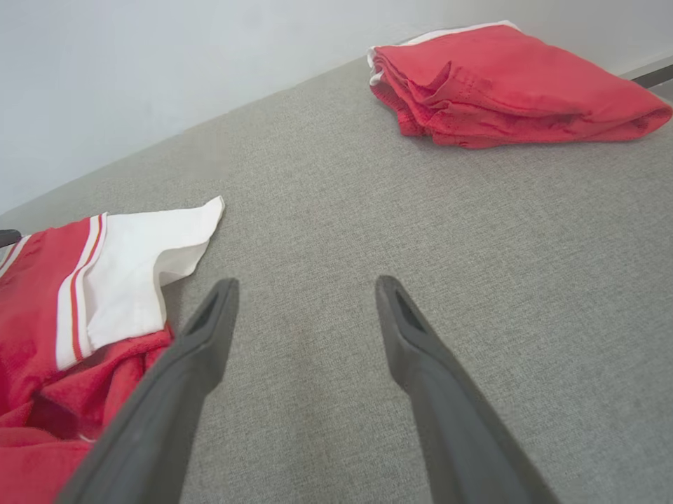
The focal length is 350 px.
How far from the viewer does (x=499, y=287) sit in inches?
7.15

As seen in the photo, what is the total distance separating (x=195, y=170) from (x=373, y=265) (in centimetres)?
21.5

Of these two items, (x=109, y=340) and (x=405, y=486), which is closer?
(x=405, y=486)

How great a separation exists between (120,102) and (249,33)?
228 mm

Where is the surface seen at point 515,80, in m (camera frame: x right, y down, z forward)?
(0.123, -0.117, 0.243)

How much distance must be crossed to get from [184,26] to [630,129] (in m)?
0.547

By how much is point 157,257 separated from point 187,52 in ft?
1.420

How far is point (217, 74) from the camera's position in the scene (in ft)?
1.779

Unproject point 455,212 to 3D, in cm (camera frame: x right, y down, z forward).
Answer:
(7.4, -2.5, 21.7)

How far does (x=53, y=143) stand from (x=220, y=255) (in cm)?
51.4

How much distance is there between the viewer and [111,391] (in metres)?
0.158

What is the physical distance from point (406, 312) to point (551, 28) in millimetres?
773

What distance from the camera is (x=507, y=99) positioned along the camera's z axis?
22.0 centimetres

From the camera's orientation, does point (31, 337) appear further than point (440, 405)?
Yes

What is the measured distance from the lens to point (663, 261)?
0.573 ft

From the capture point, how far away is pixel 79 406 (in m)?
0.158

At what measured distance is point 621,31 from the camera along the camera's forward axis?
668 millimetres

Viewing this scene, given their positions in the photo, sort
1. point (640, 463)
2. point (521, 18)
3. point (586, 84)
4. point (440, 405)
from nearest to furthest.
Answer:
point (440, 405) → point (640, 463) → point (586, 84) → point (521, 18)

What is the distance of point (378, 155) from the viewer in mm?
269

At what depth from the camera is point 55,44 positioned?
456 mm

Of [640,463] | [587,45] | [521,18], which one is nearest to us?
[640,463]

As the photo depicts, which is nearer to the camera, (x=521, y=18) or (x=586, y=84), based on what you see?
(x=586, y=84)

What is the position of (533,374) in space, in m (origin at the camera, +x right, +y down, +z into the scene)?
(0.090, 0.056, 0.154)
